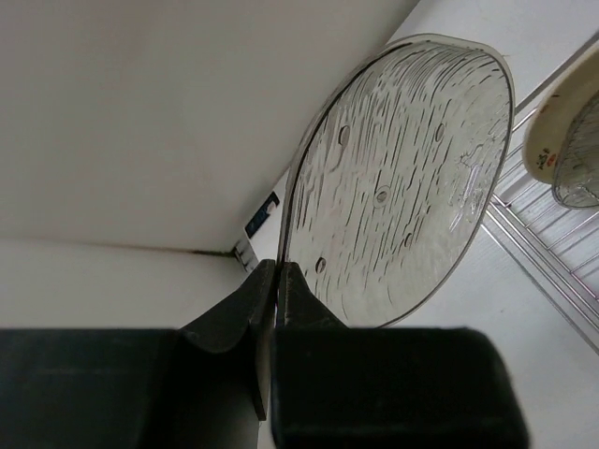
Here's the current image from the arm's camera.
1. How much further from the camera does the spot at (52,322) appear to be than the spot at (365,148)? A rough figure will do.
0.33 m
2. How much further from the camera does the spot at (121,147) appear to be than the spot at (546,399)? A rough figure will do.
0.12 m
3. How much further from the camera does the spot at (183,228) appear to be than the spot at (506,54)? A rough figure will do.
0.25 m
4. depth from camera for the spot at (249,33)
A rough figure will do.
0.46 m
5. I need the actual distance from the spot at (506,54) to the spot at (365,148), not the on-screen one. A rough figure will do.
0.40 m
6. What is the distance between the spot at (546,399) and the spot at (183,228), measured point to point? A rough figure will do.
0.59 m
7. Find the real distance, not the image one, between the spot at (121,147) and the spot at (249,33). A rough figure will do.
0.23 m
